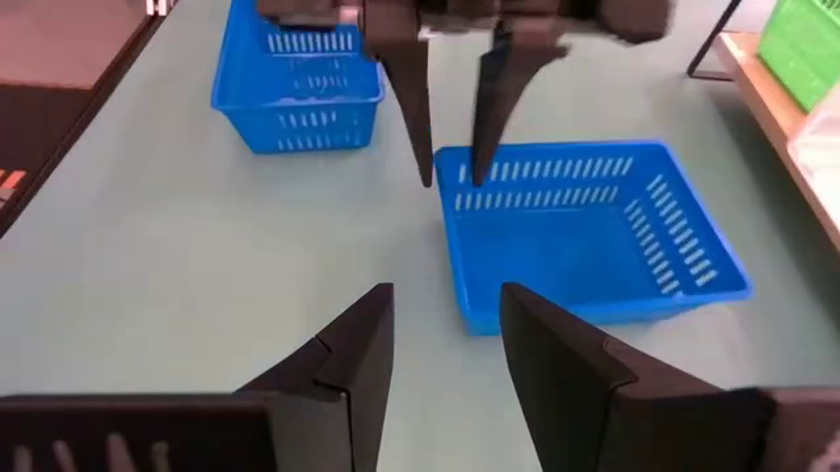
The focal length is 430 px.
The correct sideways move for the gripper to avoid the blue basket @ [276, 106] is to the right.
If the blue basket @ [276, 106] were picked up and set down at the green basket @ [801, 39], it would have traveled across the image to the right.
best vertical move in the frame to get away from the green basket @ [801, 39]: down
